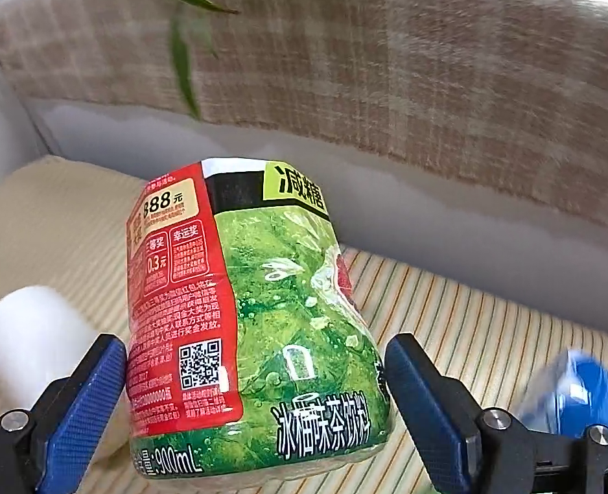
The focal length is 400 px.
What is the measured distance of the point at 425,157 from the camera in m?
0.23

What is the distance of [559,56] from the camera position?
0.15m

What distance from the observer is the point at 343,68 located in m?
0.21

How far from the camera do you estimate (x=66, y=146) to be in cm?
42.0

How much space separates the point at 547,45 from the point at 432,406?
6.62 inches

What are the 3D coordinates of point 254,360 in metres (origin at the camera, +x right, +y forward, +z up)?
(-0.011, 0.089, -0.026)

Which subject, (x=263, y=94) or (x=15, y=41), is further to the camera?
(x=15, y=41)

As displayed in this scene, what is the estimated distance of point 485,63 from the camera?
0.557ft

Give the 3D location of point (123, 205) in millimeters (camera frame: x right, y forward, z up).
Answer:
(-158, 324, 36)

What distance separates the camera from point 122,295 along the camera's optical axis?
26.7cm

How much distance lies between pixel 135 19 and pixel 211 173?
20.5 cm

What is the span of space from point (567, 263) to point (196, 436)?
0.27 metres

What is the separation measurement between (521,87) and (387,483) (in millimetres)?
216

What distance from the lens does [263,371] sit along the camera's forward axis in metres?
0.09

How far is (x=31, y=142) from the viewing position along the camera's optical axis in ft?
1.42

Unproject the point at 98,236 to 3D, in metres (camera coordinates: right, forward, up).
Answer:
(-0.172, 0.303, 0.008)

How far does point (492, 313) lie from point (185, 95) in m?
0.27

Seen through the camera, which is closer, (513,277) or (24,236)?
(513,277)

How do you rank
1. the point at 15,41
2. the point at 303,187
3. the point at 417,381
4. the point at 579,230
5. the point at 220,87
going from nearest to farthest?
the point at 417,381
the point at 303,187
the point at 579,230
the point at 220,87
the point at 15,41

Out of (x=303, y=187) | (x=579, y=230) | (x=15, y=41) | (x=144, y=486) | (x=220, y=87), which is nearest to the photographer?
(x=303, y=187)

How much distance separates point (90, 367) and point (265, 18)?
7.98 inches

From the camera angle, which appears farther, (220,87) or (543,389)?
(220,87)

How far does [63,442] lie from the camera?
64 mm
